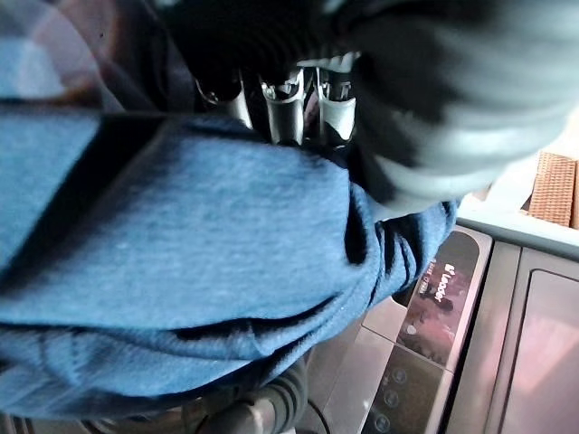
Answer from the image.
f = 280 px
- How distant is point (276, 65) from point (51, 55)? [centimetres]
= 7.3
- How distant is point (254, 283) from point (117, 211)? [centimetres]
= 3.2
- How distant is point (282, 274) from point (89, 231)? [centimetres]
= 4.0
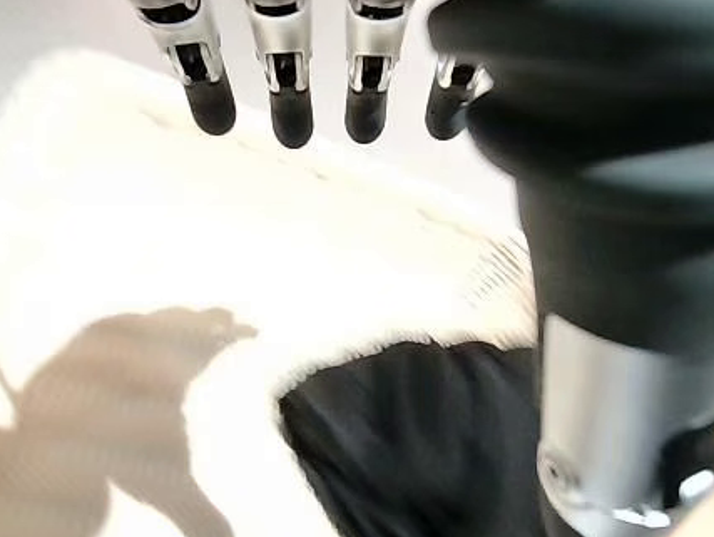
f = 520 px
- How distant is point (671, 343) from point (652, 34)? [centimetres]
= 4.0
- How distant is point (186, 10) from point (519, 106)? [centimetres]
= 9.0
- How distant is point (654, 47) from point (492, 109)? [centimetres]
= 2.0
